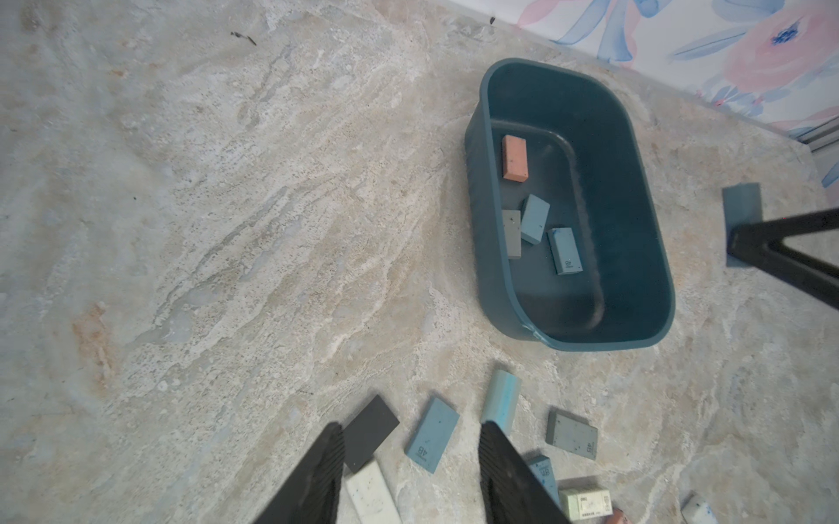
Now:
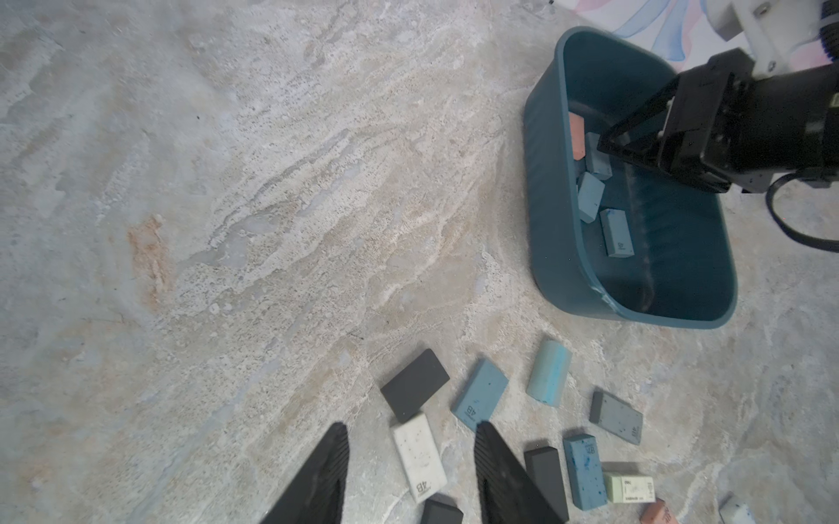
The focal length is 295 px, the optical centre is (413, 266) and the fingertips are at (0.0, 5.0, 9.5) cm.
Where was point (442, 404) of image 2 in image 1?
[396, 446]
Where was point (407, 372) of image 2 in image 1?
[356, 422]
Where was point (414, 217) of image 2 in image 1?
[359, 265]
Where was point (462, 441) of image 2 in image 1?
[417, 480]
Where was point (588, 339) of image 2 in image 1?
[541, 361]
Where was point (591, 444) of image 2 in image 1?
[546, 466]
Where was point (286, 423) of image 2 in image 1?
[240, 488]
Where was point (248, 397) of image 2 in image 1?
[202, 468]
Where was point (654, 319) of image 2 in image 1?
[588, 347]
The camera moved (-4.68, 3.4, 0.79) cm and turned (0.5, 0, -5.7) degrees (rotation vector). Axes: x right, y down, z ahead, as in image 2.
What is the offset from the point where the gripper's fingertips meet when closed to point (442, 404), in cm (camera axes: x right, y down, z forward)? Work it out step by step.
Match in image 1: (396, 446)
Lens distortion: small
Without the rotation = (396, 446) rotated by (-0.5, 0, 5.7) degrees = (378, 447)
Shift in x = 378 - 442 = -64 px
Pixels from centre = 378 - 413 = -35 px
Depth = (focal length * move right - pixels from centre * move ahead) / shift = (295 * (-4.68) - (-35) * 0.79) / (-64) = (-1380.6 - (-27.65)) / (-64) = -1352.95 / (-64) = 21.1 cm
Right of the camera ~ 2.1 cm
Down from the camera ~ 9.3 cm
Offset = (right, down, depth) - fingertips = (2.1, 9.3, 21.1) - (0.0, 5.0, 9.5) = (2.1, 4.3, 11.6) cm
Between the fingers? no
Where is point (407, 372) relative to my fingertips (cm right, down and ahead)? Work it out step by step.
Match in image 1: (356, 422)
Lens distortion: small
Without the rotation = (356, 422) rotated by (-0.5, 0, 5.7) degrees = (340, 419)
Shift in x = 340 - 407 = -67 px
Pixels from centre = 340 - 413 = -73 px
Depth = (focal length * move right - pixels from centre * move ahead) / shift = (295 * (-4.68) - (-73) * 0.79) / (-67) = (-1380.6 - (-57.67)) / (-67) = -1322.93 / (-67) = 19.7 cm
Right of the camera ~ -0.4 cm
Down from the camera ~ 6.7 cm
Offset = (right, down, depth) - fingertips = (-0.4, 6.7, 19.7) - (0.0, 5.0, 9.5) = (-0.4, 1.7, 10.2) cm
Between the fingers? no
